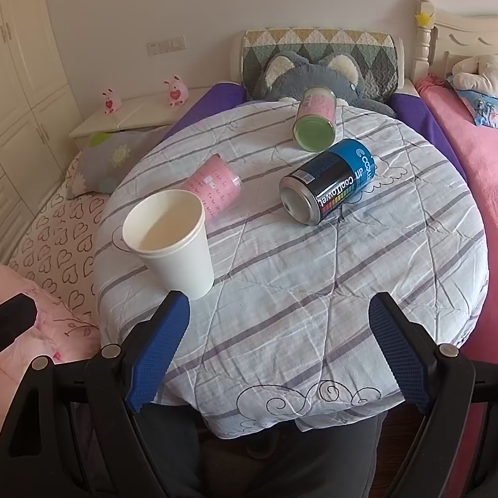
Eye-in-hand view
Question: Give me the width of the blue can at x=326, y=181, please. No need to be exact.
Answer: 6 cm.

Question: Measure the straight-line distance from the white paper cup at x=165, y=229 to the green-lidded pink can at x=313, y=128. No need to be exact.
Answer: 26 cm.

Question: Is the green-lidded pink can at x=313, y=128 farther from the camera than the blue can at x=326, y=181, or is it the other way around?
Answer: The green-lidded pink can.

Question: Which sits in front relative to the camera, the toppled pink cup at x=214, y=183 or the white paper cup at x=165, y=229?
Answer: The white paper cup.

